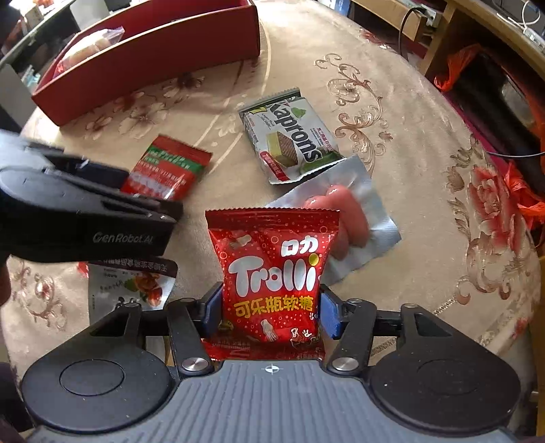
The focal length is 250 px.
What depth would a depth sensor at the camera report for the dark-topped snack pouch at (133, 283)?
15.5 cm.
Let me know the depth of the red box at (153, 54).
19.6 cm.
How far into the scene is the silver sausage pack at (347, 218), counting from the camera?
15.8 cm.
